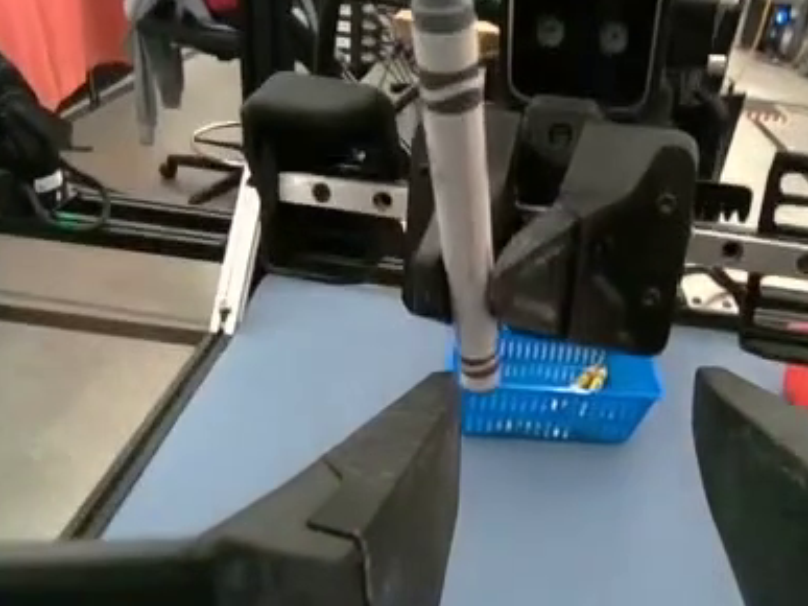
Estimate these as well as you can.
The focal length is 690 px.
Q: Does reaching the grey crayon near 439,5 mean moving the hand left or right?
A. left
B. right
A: A.
